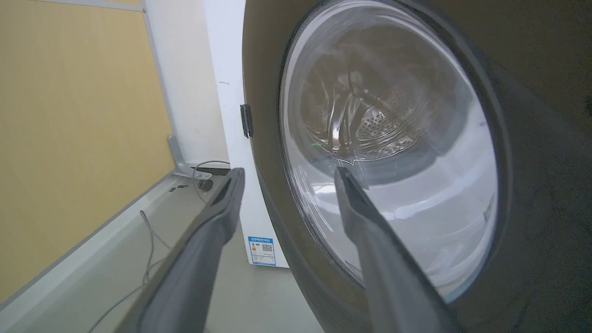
Roughly how far is the surface at (219, 17) from the surface at (262, 281) in the actual scene (mm)?
approximately 640 millimeters

I want to know how far the surface at (121, 143) is from the surface at (78, 273). Measure in mm.
approximately 454 millimeters

How distant is the surface at (76, 128) from the surface at (210, 20) (mm)?
approximately 621 millimeters

How far is the surface at (210, 20) from where the picture was taken (mm)?
approximately 375 millimeters

What depth does the camera see the surface at (76, 248) at (mm)?
approximately 691 millimeters

How much more distant from the viewpoint is the surface at (76, 128) than the surface at (219, 17) (mm)?
approximately 295 millimeters

